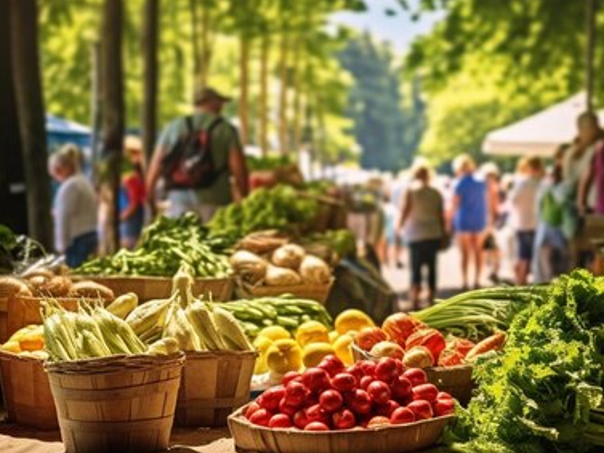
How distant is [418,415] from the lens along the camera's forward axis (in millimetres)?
5895

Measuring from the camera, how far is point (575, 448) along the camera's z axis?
5.61 metres

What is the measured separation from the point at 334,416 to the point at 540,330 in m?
0.94

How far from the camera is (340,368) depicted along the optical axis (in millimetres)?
6140

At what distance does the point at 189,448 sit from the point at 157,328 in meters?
0.86

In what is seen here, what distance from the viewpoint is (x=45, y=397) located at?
6757mm

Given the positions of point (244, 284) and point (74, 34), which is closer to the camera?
point (244, 284)

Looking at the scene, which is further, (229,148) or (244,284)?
(229,148)

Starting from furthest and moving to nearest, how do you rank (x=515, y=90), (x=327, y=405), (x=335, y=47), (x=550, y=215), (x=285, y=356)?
(x=335, y=47), (x=515, y=90), (x=550, y=215), (x=285, y=356), (x=327, y=405)

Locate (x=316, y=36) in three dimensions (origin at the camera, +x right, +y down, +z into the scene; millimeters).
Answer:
(475, -6239, 46617)

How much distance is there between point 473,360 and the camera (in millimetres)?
6785

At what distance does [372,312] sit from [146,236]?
11.2 feet

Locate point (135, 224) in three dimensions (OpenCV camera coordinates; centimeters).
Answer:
(-265, -2, 2278)

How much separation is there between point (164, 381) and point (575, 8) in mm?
23399

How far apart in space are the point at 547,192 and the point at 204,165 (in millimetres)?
5114

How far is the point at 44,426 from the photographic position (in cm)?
680

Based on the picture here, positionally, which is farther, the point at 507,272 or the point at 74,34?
the point at 74,34

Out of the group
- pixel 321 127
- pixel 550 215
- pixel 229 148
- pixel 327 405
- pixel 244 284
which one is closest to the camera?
pixel 327 405

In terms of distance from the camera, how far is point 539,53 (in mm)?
28918

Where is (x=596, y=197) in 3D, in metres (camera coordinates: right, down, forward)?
(3.50, -0.34, 16.74)

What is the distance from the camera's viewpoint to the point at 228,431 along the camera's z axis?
667 cm

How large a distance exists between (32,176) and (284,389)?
9975 millimetres

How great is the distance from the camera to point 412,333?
288 inches
